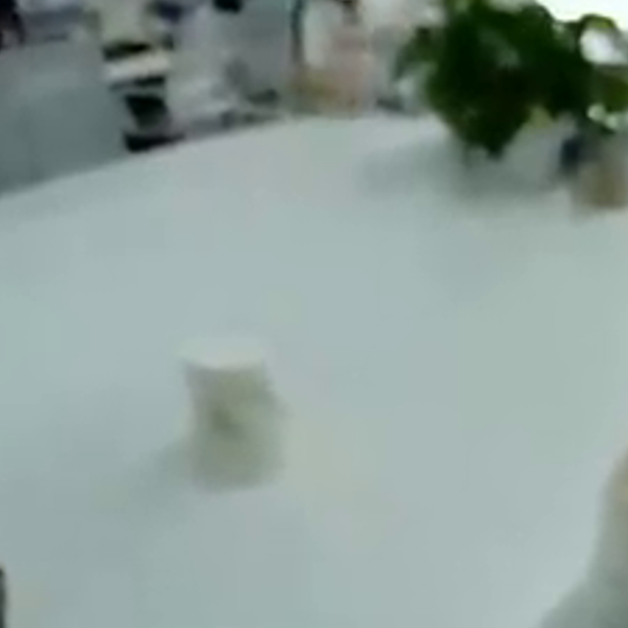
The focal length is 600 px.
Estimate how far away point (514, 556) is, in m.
0.302
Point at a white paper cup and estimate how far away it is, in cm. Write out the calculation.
Pixel: (235, 406)
Edges: (190, 414), (279, 406)
Apparent span = √((279 − 190)² + (414 − 406)²) = 89 px
Physical span ≈ 5.4 cm
Distance from the camera = focal length × physical span / apparent span = 600 × 5.4 / 89 = 36.4 cm
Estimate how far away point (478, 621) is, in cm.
26.8
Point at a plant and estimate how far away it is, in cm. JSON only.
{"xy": [501, 65], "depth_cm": 68.4}
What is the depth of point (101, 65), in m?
1.052
